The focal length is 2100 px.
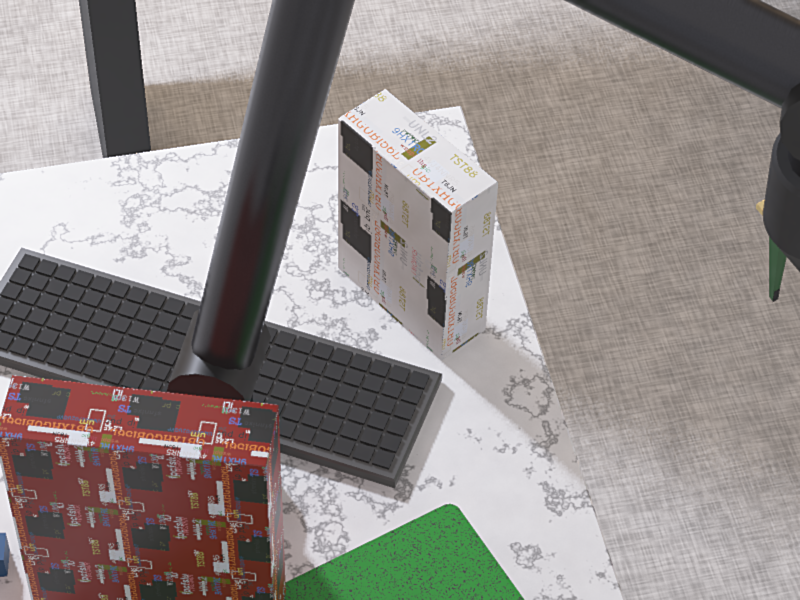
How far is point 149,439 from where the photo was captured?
5.182 ft

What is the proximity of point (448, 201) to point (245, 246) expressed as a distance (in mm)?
311

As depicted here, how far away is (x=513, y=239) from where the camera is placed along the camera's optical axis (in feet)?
10.186

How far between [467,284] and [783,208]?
1.941 feet

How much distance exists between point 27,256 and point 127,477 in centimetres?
48.7

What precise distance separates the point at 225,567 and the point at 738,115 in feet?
5.885

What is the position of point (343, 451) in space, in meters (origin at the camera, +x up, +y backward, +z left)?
(-0.137, -1.894, 0.051)

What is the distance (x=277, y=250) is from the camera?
1.575 metres

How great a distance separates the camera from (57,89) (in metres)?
3.277

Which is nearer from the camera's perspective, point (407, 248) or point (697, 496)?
point (407, 248)

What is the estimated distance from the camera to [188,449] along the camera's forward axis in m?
1.575

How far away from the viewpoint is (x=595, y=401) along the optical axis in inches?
115.06

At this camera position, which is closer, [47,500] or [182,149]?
[47,500]

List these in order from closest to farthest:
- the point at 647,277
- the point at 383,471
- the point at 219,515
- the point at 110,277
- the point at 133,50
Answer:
the point at 219,515 → the point at 383,471 → the point at 110,277 → the point at 133,50 → the point at 647,277

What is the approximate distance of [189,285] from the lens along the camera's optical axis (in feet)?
6.667

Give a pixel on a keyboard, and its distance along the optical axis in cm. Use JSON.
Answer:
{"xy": [143, 341], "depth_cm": 197.1}

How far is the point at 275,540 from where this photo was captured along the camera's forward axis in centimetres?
168.9

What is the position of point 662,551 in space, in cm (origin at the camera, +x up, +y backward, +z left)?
(-33.2, -277.2, -34.7)
